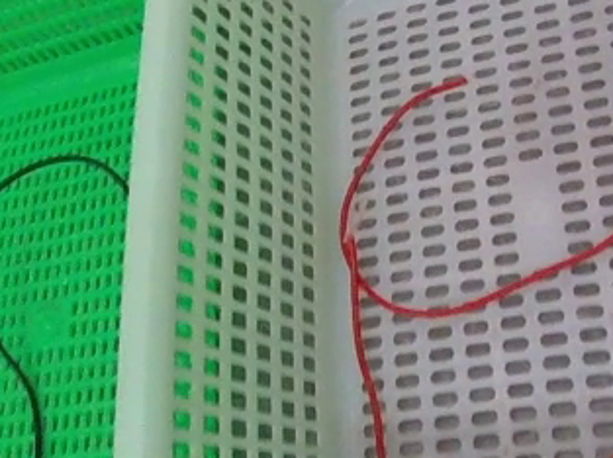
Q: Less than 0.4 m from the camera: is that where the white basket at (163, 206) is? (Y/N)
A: Y
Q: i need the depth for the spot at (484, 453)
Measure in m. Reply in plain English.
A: The spot at (484, 453) appears at a camera distance of 0.295 m.
